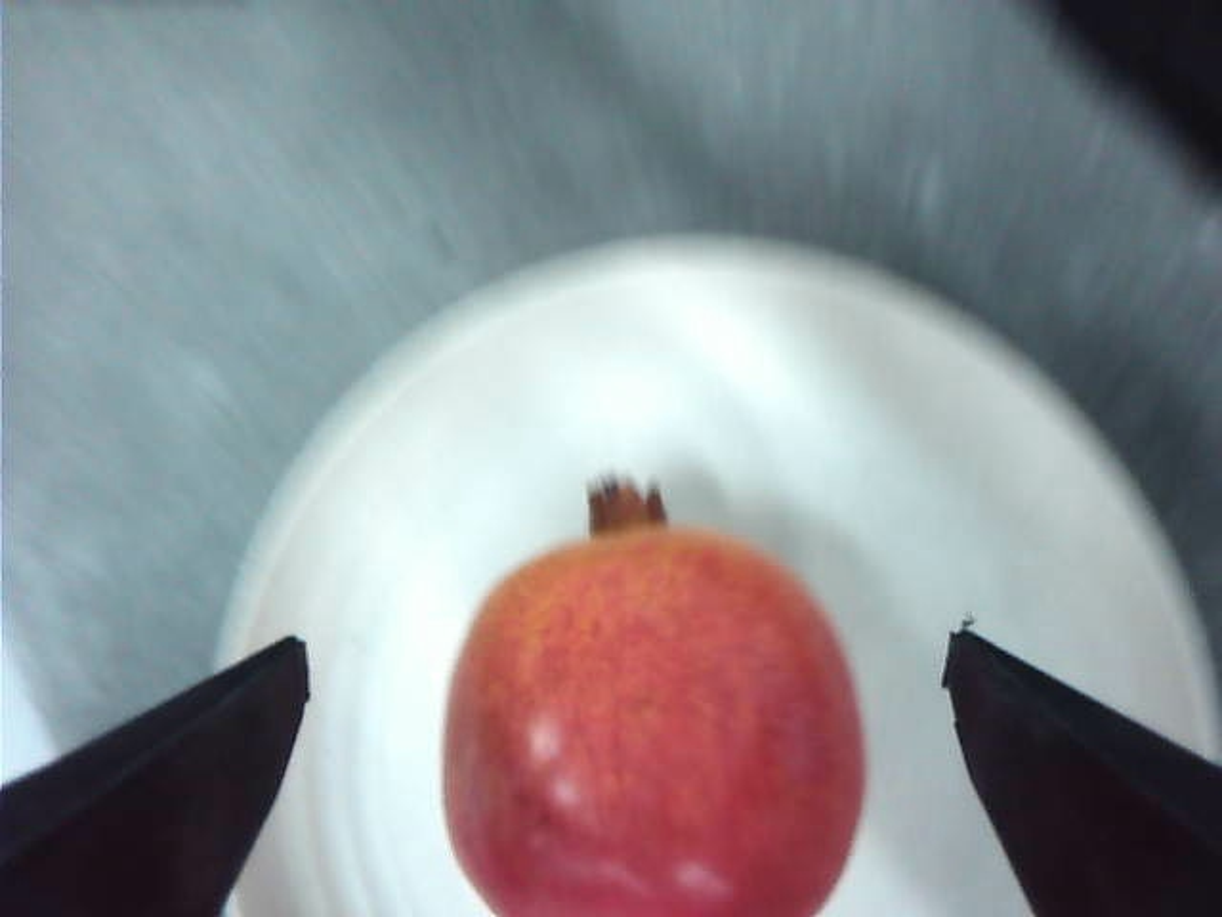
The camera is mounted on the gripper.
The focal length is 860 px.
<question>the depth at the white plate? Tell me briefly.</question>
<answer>Approximately 7.8 inches.</answer>
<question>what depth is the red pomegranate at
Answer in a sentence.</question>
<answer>The camera is 5.1 inches from the red pomegranate.</answer>
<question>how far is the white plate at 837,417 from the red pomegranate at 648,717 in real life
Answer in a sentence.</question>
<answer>I get 3.8 inches.</answer>
